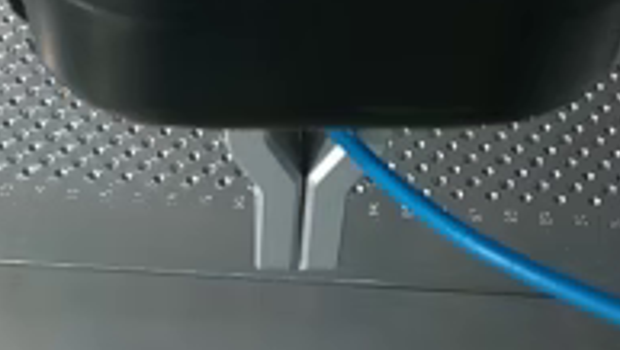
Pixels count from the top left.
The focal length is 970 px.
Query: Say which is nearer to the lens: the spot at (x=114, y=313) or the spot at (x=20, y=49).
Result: the spot at (x=114, y=313)
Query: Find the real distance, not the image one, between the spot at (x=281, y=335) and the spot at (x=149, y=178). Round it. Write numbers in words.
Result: five inches
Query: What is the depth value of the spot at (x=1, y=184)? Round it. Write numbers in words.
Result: twenty-two inches
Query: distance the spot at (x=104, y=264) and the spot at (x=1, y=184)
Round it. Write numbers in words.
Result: three inches
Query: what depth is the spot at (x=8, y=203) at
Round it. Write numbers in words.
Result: twenty-two inches
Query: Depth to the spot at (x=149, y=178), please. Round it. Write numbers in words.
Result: twenty-three inches
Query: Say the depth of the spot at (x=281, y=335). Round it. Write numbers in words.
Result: twenty inches
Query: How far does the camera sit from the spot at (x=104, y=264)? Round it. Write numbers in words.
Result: twenty-one inches
